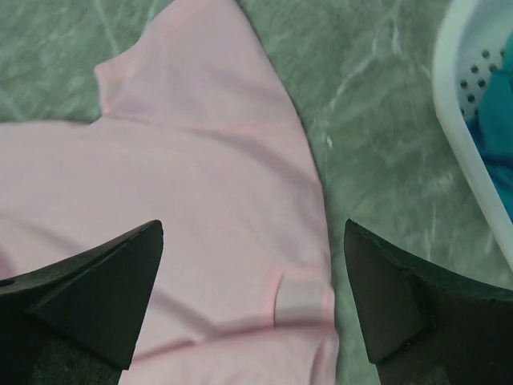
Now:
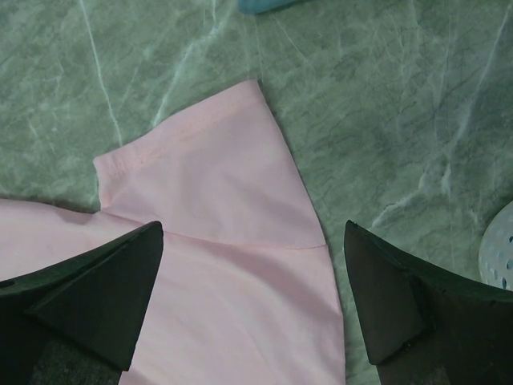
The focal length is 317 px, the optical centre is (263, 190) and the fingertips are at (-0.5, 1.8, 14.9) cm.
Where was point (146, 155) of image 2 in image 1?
[138, 59]
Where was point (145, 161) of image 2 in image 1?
[137, 65]
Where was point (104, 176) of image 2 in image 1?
[104, 83]
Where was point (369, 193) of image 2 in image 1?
[331, 64]
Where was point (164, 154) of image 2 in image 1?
[152, 53]
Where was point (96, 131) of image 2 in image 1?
[96, 50]
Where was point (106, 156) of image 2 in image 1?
[104, 64]
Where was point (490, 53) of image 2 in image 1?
out of view
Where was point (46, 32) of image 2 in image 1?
out of view
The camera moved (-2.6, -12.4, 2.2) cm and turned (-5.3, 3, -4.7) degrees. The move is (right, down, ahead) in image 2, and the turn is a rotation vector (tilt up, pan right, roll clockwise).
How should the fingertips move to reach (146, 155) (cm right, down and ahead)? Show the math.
Match in image 1: (138, 59)
Lens distortion: small
Corrected for the turn = (138, 59) rotated by (5.3, -3, 4.7) degrees = (125, 8)
Disparity in y = 8 - 155 = -147 px
Pixels from centre = 8 - 190 = -182 px
Depth = (focal length · move down - pixels from centre · move ahead) / disparity = (317 · (-12.4) - (-182) · 2.2) / (-147) = (-3930.8 - (-400.4)) / (-147) = -3530.4 / (-147) = 24.0 cm
Right of the camera = (x - centre x) · depth / focal length = (146 - 263) · 24.0 / 317 = -8.9 cm
Down from the camera = (y - centre y) · depth / focal length = (155 - 190) · 24.0 / 317 = -2.6 cm
Offset = (right, down, depth) - fingertips = (-8.9, -2.6, 24.0) - (-0.5, 1.8, 14.9) = (-8.4, -4.4, 9.1) cm
Between the fingers? no
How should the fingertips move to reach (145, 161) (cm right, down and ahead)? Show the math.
Match in image 1: (137, 65)
Lens distortion: small
Corrected for the turn = (137, 65) rotated by (5.3, -3, 4.7) degrees = (124, 15)
Disparity in y = 15 - 161 = -146 px
Pixels from centre = 15 - 190 = -175 px
Depth = (focal length · move down - pixels from centre · move ahead) / disparity = (317 · (-12.4) - (-175) · 2.2) / (-146) = (-3930.8 - (-385)) / (-146) = -3545.8 / (-146) = 24.3 cm
Right of the camera = (x - centre x) · depth / focal length = (145 - 263) · 24.3 / 317 = -9.0 cm
Down from the camera = (y - centre y) · depth / focal length = (161 - 190) · 24.3 / 317 = -2.2 cm
Offset = (right, down, depth) - fingertips = (-9.0, -2.2, 24.3) - (-0.5, 1.8, 14.9) = (-8.5, -4.0, 9.4) cm
Between the fingers? no
